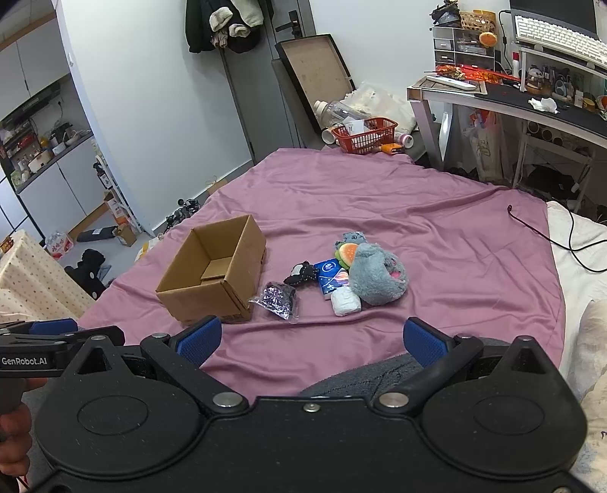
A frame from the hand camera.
Operator: how wide would u say the grey plush toy at (378,276) is
Report lengths in centimeters. Spell it out.
Robot: ten centimetres
Operator: how far away is the purple bedsheet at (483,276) from the camera in this shot
Report lengths in centimeters. Spell it out.
Robot: forty-three centimetres
Operator: From this vantage point, how far off is the grey plush toy at (378,276), in centimeters? Spell it out.
Robot: forty-two centimetres
